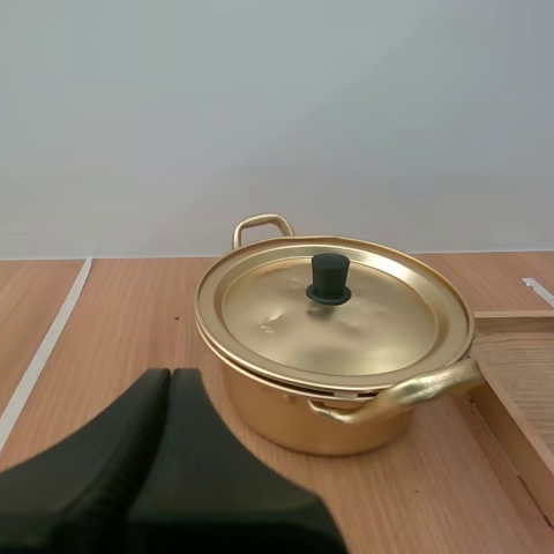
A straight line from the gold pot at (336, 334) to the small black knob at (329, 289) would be 3.2 centimeters long.
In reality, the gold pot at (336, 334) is 15.7 centimeters wide.
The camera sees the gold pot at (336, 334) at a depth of 25.7 centimeters.
